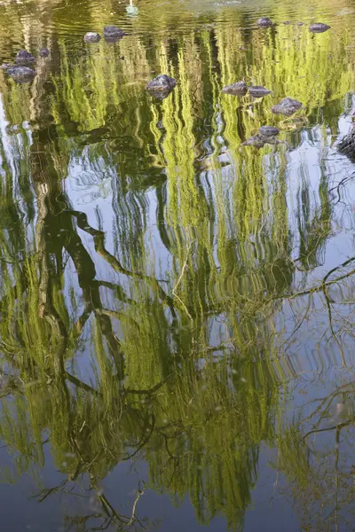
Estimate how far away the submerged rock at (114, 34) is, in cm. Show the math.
Edges: (103, 34), (126, 34)
True span ≈ 30.4 cm
Span in pixels = 126 - 103 = 23 px
Focal length ≈ 660 px
Distance from the camera = focal length · true span / span in pixels = 660 · 30.4 / 23 = 872.3 cm
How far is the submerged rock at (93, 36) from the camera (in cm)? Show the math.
Edges: (83, 37), (100, 37)
True span ≈ 21.5 cm
Span in pixels = 100 - 83 = 17 px
Distance from the camera = focal length · true span / span in pixels = 660 · 21.5 / 17 = 834.7 cm
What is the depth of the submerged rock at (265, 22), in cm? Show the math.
Edges: (256, 22), (272, 22)
True span ≈ 21.3 cm
Span in pixels = 272 - 256 = 16 px
Distance from the camera = focal length · true span / span in pixels = 660 · 21.3 / 16 = 878.6 cm
